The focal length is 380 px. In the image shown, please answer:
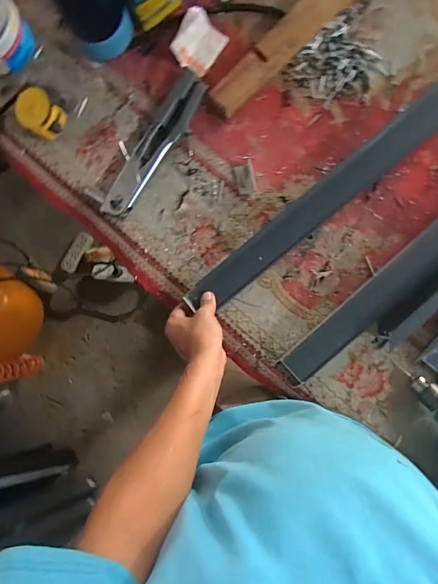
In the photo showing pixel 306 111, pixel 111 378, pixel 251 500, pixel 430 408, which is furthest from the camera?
pixel 111 378

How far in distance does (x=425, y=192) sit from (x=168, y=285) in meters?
0.41

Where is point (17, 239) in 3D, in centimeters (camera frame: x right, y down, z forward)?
(-73.4, -19.0, 137.9)

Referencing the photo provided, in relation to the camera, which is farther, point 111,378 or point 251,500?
point 111,378

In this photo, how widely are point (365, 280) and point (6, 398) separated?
135.2 centimetres

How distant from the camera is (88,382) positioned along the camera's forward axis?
140.0 centimetres

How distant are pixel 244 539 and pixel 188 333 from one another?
0.28 m

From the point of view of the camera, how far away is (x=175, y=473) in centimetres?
37.2

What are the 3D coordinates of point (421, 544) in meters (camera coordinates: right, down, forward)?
(0.141, 0.176, 0.256)

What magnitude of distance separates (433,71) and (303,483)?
59.4 cm

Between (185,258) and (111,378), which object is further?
(111,378)

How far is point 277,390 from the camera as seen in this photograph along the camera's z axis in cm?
59.3

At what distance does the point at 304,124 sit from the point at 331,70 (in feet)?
0.28

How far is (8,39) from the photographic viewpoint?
1.955 feet

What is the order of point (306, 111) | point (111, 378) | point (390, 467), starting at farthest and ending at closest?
point (111, 378)
point (306, 111)
point (390, 467)

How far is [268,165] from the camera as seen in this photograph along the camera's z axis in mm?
598

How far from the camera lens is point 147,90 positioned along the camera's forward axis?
0.63m

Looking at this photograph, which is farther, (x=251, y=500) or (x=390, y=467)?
(x=390, y=467)

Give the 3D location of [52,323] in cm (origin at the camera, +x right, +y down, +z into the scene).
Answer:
(-62.2, 12.1, 139.1)

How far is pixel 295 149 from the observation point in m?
0.60

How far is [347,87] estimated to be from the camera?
591 mm

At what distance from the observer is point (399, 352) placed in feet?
1.85

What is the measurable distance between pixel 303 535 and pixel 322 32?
2.153 ft
